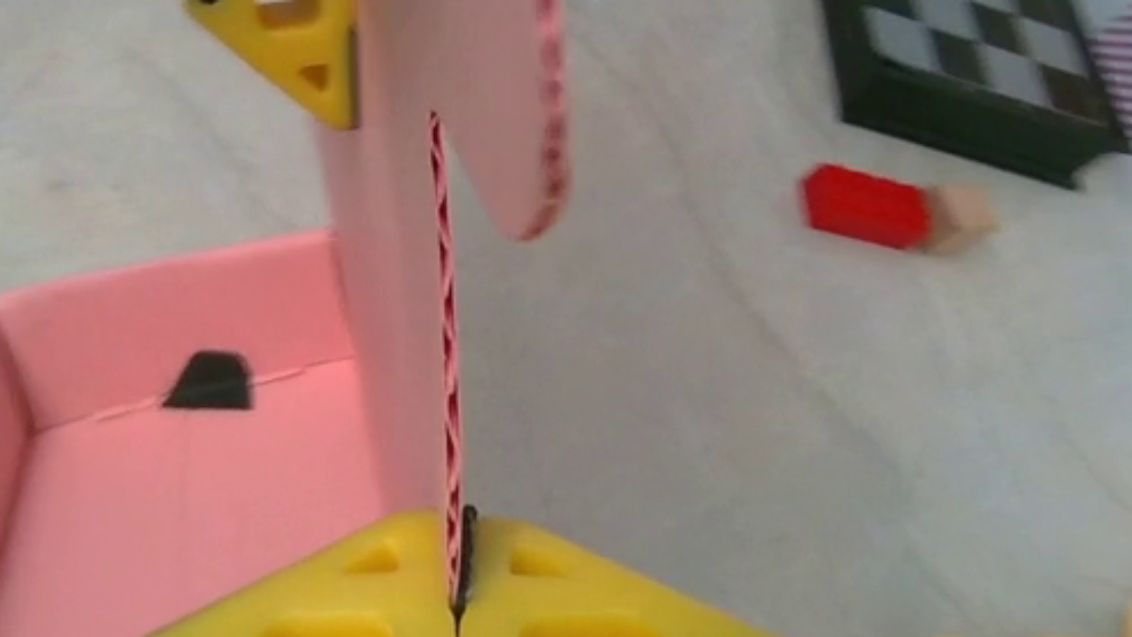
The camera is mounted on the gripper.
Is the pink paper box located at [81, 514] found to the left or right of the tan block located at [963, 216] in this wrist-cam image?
left
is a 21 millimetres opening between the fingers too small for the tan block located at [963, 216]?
yes
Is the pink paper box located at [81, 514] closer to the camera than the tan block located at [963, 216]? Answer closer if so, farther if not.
closer
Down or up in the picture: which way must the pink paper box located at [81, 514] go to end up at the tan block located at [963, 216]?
up
